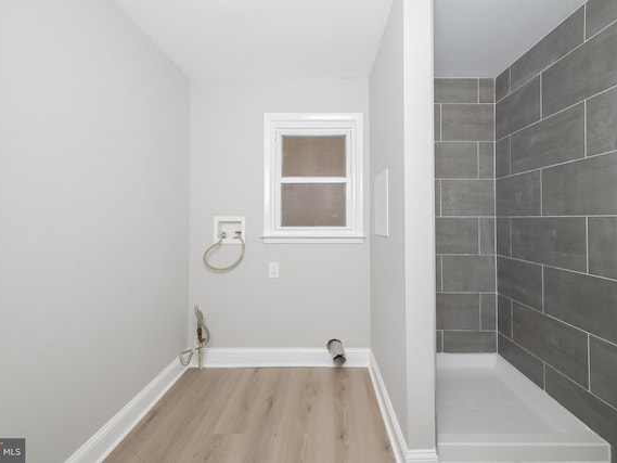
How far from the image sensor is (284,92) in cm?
248

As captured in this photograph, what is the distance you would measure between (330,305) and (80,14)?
2.37 metres

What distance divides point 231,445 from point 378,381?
106 cm

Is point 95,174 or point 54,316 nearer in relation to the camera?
point 54,316

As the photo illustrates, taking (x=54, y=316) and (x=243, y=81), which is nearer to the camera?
(x=54, y=316)

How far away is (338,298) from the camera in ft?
8.20

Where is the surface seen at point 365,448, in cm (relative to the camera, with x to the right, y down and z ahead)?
(30, 116, 158)

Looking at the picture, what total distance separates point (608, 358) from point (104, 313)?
255 cm

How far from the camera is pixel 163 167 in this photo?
2.07 m

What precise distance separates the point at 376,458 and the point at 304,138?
224cm

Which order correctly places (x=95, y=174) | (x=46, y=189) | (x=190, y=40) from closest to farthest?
(x=46, y=189) → (x=95, y=174) → (x=190, y=40)

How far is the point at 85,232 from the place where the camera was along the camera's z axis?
140 centimetres

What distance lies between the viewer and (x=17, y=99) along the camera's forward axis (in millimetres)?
1073

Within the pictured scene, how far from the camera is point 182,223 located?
2.36 meters

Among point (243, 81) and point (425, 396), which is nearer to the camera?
point (425, 396)

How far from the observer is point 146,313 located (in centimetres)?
190

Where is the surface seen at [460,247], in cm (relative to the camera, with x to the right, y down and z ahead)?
(122, 13, 243)

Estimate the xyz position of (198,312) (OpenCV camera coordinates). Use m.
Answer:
(-0.90, 0.66, 2.38)

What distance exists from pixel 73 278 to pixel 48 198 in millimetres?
375

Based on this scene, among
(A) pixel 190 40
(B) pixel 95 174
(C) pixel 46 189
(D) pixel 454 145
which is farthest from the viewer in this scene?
(D) pixel 454 145

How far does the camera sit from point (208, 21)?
1794mm

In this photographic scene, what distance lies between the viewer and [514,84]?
2.21 metres

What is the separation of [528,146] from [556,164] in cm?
28
